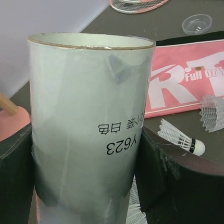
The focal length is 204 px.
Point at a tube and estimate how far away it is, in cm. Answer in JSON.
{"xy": [89, 104], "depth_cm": 8.0}
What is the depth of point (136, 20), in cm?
62.6
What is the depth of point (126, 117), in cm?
8.8
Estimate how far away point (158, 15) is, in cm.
59.3
